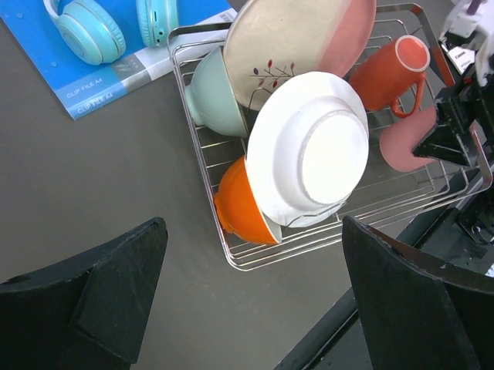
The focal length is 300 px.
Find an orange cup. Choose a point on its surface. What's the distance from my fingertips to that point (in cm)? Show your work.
Where the fingertips would meet: pixel (252, 224), depth ≈ 14.9 cm
Orange cup: pixel (241, 216), depth ≈ 33.2 cm
Ahead = object depth - fingertip depth = 33.2 - 14.9 = 18.3 cm
Right of the fingertips ≈ -1.2 cm
Down from the fingertips ≈ 1.5 cm
Total distance = √(ahead² + right² + down²) = √(18.3² + (-1.2)² + 1.5²) = 18.4 cm
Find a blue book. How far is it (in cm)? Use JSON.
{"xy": [85, 88], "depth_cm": 42.8}
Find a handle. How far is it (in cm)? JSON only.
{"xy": [395, 108], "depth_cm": 49.5}
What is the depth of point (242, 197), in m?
0.326
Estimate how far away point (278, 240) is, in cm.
37.1
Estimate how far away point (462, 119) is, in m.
0.318
